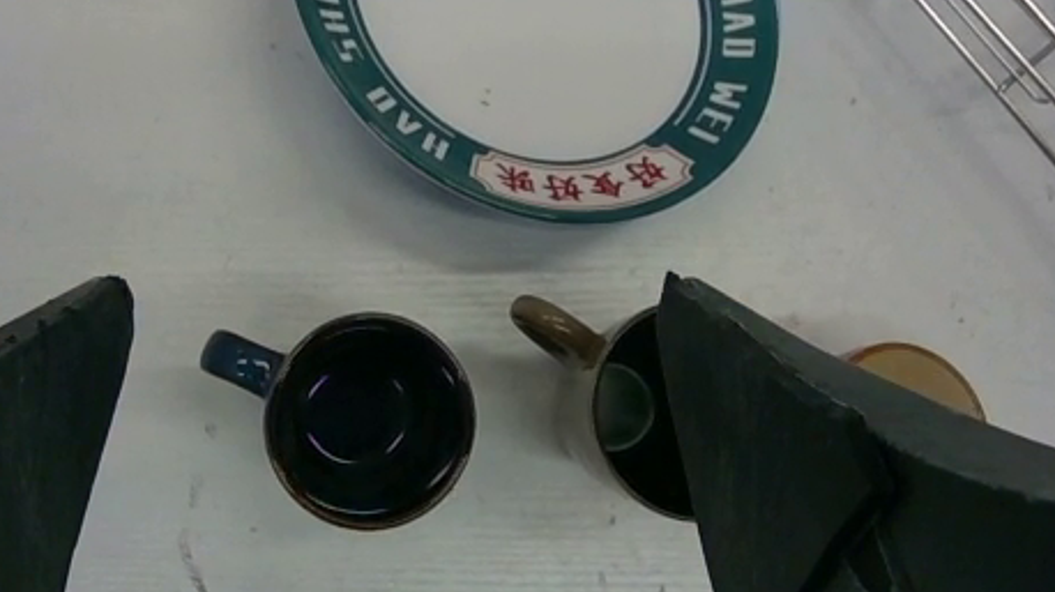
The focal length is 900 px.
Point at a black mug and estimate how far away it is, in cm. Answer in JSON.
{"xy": [367, 404], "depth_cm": 33.0}
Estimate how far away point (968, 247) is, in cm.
39.5
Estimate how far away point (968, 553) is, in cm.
6.4
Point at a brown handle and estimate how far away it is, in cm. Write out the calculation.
Location: (572, 342)
Edge pixels: (515, 304), (597, 359)
Size in pixels = √((597 − 515)² + (359 − 304)²) = 99 px
Actual size ≈ 3.1 cm
Depth = focal length × actual size ÷ size in pixels = 900 × 3.1 ÷ 99 = 28.2 cm
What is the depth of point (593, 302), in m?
0.367
